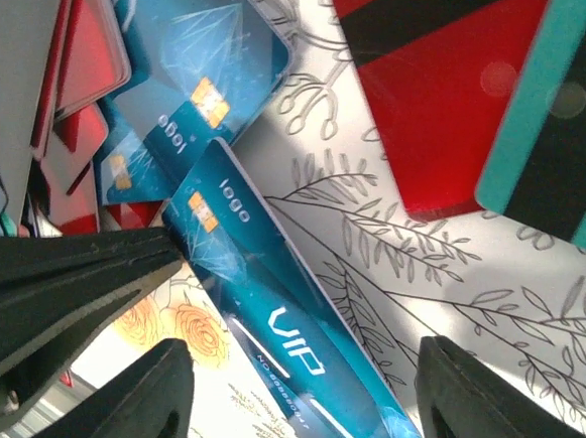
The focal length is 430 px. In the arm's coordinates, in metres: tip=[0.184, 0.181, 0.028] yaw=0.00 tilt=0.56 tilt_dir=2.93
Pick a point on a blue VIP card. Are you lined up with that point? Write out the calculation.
Blue VIP card: pixel (339, 406)
Going straight down, the gripper lands at: (337, 331)
Offset right in the picture ≈ 0.000 m
Offset up in the picture ≈ -0.024 m
Picture right, in the arm's axes = (cos(yaw), sin(yaw)) = (cos(0.00), sin(0.00)) = (1.000, 0.000)
Picture up, in the arm's axes = (-sin(yaw), cos(yaw)) = (0.000, 1.000)
Move = offset right × picture right + offset up × picture up = 0.000 × (1.000, 0.000) + (-0.024) × (0.000, 1.000) = (0.000, -0.024) m
New position = tip + move = (0.184, 0.181) + (0.000, -0.024) = (0.184, 0.157) m
Distance to move = √(0.000² + (-0.024)²) = 0.024 m
Lined up (within 0.02 m)? 0.024 ≥ 0.02, so no
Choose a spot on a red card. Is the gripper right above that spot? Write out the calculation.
Red card: pixel (440, 16)
Going straight down, the gripper lands at: (337, 331)
Offset right in the picture ≈ 0.017 m
Offset up in the picture ≈ 0.070 m
Picture right, in the arm's axes = (cos(yaw), sin(yaw)) = (cos(0.00), sin(0.00)) = (1.000, 0.000)
Picture up, in the arm's axes = (-sin(yaw), cos(yaw)) = (0.000, 1.000)
Move = offset right × picture right + offset up × picture up = 0.017 × (1.000, 0.000) + 0.070 × (0.000, 1.000) = (0.017, 0.070) m
New position = tip + move = (0.184, 0.181) + (0.017, 0.070) = (0.201, 0.251) m
Distance to move = √(0.017² + 0.070²) = 0.072 m
Lined up (within 0.02 m)? 0.072 ≥ 0.02, so no
